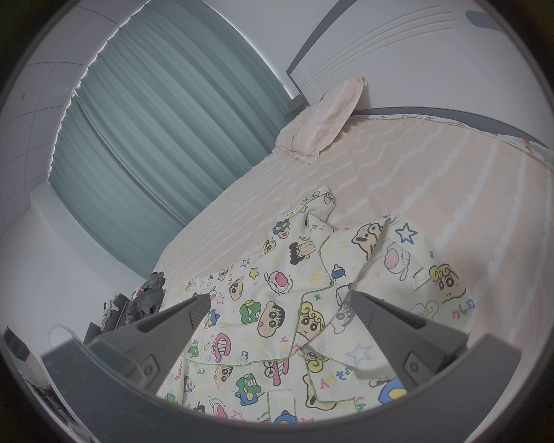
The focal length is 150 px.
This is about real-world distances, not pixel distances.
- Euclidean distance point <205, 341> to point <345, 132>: 0.77 metres
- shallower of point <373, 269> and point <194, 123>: point <373, 269>
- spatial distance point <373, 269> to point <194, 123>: 1.62 metres
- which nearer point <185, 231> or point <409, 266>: point <409, 266>
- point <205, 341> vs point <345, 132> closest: point <205, 341>
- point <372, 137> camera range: 0.37 metres
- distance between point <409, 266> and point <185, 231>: 1.41 metres
